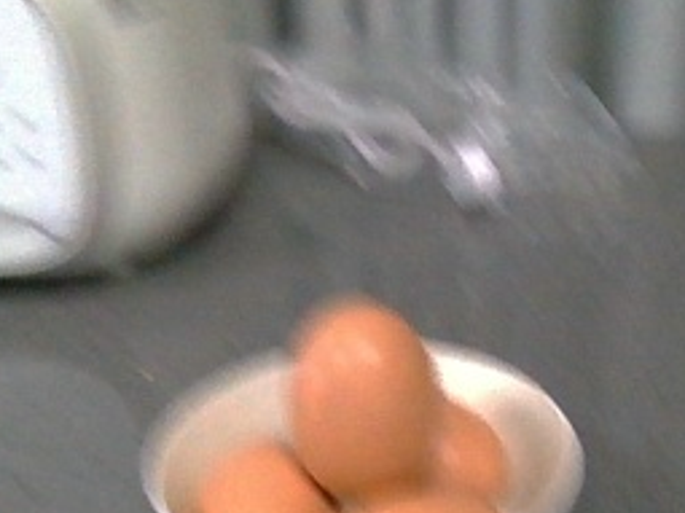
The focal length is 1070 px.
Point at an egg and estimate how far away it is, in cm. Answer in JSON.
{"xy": [363, 390], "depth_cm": 26.8}
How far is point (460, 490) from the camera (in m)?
0.276
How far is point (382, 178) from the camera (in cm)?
51.3
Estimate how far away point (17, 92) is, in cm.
41.5
